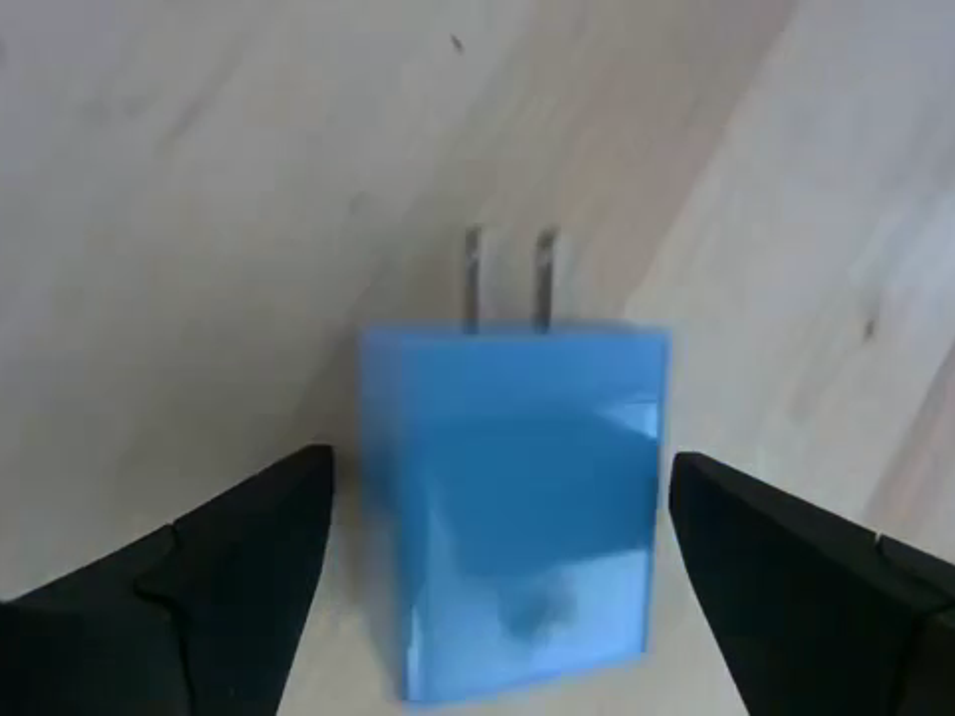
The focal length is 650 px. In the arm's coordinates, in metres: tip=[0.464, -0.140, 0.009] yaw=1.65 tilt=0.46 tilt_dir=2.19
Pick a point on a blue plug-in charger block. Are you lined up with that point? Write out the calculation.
Blue plug-in charger block: pixel (510, 414)
Spot straight below the gripper: (499, 476)
Error right in the image ≈ -0.005 m
Error up in the image ≈ 0.013 m
Image right, in the arm's axes = (cos(yaw), sin(yaw)) = (cos(1.65), sin(1.65)) = (-0.079, 0.997)
Image up, in the arm's axes = (-sin(yaw), cos(yaw)) = (-0.997, -0.079)
Move = error right × image right + error up × image up = -0.005 × (-0.079, 0.997) + 0.013 × (-0.997, -0.079) = (-0.013, -0.006) m
Goal = tip + move = (0.464, -0.140) + (-0.013, -0.006) = (0.451, -0.146) m
Length of the move = √((-0.013)² + (-0.006)²) = 0.014 m
Lined up (within 0.02 m)? 0.014 < 0.02, so yes
